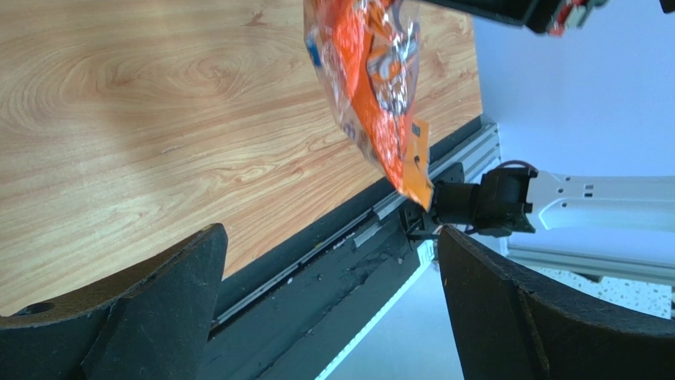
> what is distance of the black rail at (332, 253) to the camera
444 mm
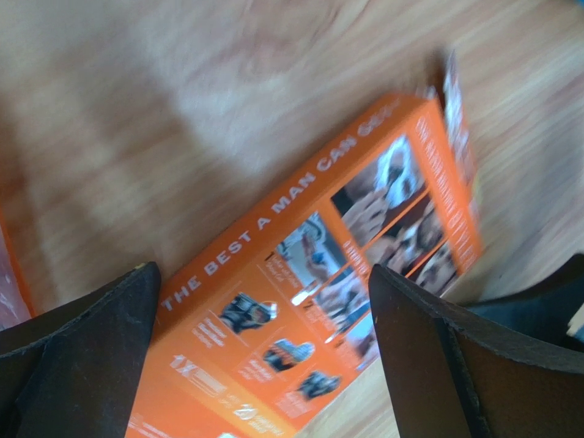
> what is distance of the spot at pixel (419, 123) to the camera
152 mm
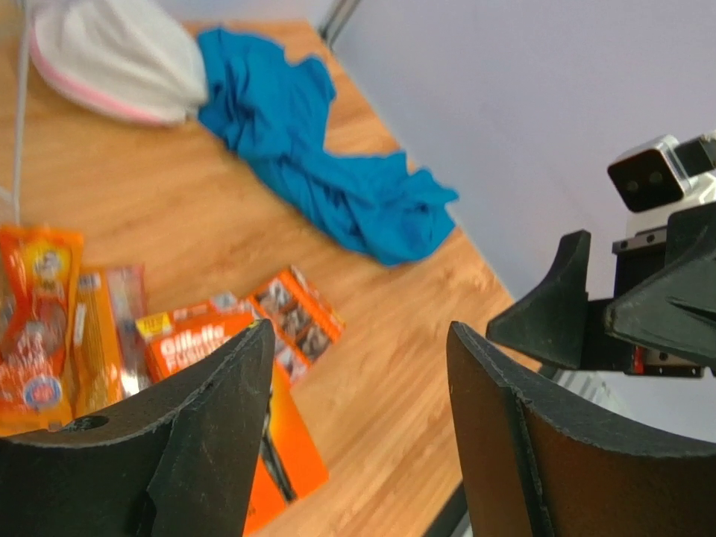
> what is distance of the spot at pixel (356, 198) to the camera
621 mm
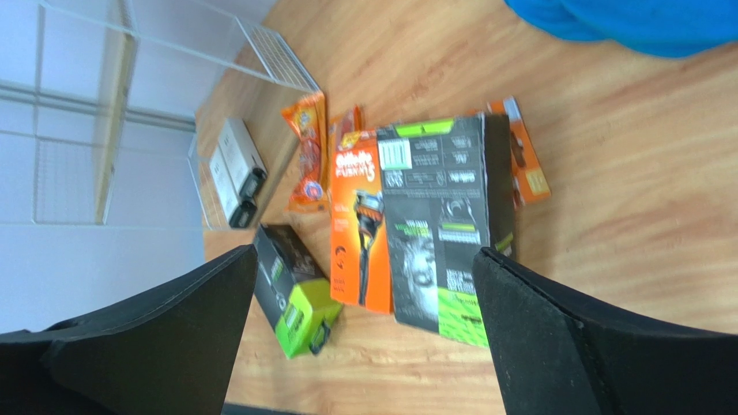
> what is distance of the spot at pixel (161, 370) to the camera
81 mm
